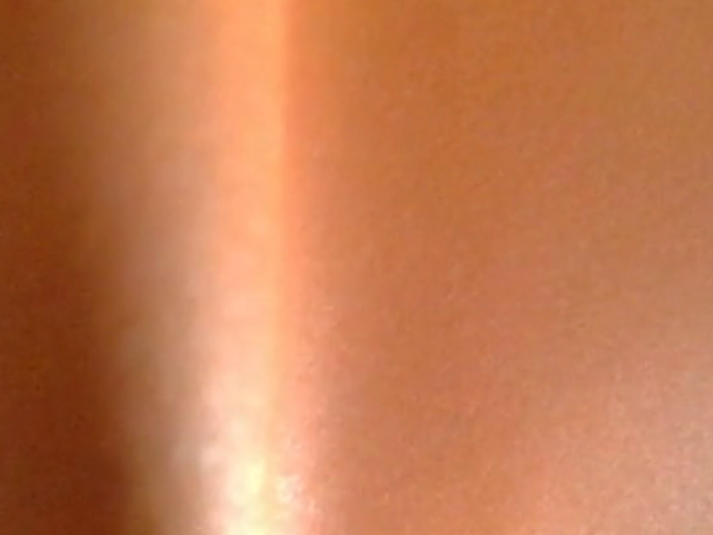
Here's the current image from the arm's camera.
How far is the spot at (593,245) from where the picture was taken? A rough figure will do. Tell me briefly.
=> Depth: 91 mm.
Estimate how far the spot at (512,174) lies from the spot at (593,245) in the physical scene. A rough figure will do. Tell me briefly.
=> Best guess: 11 mm.
What's the distance from my viewpoint to the spot at (512,174)? A rough figure will do. Tell me briefly.
=> Approximately 85 mm.
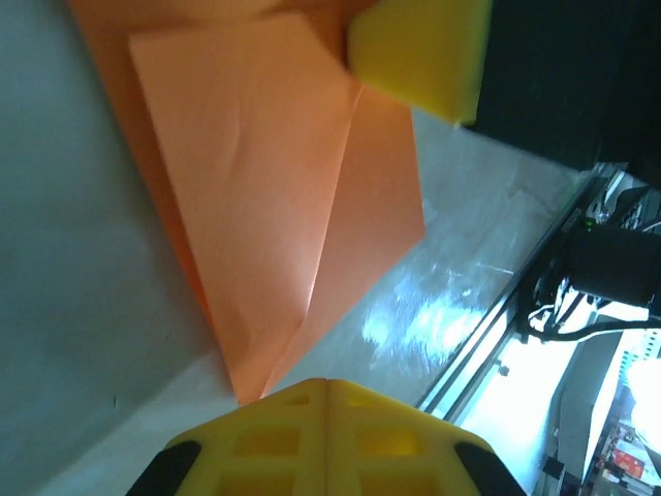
How far is the spot at (579,224) from where the picture was taken? A rough figure will do. Tell me briefly.
=> Depth: 350 mm.
Estimate how far the spot at (559,350) lies from the spot at (527,474) in the physical scene. A rough figure will do. Tell me briefly.
=> Best guess: 208 mm.
What's the distance from my viewpoint to the spot at (334,368)? A rough figure will do. Tell me briefly.
=> Approximately 150 mm.
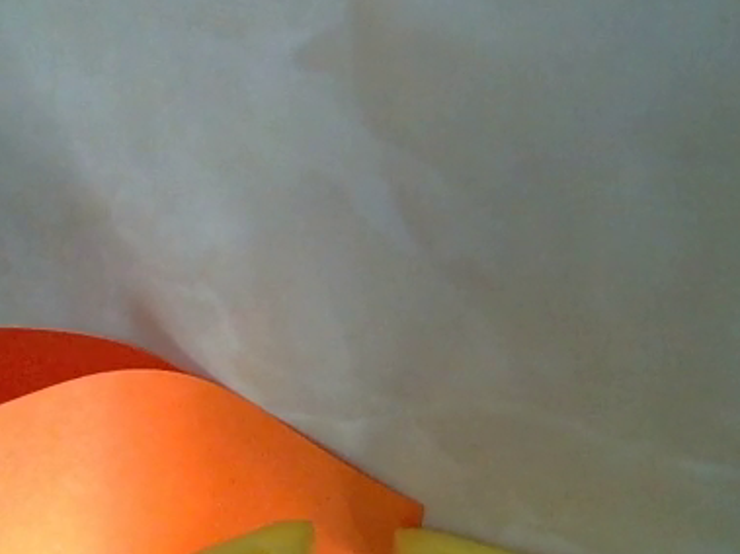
How far is the spot at (522,6) from where the picture was taken? A rough figure will do. Tell me briefly.
=> Depth: 65 mm.
Estimate how far the spot at (526,492) lies from the spot at (43,373) in the physical scene. A rough figure will do. Tell me briefly.
=> Best guess: 62 mm.
What's the distance from my viewpoint to the spot at (617,385)? A rough figure will do. Tell me briefly.
=> Approximately 70 mm.
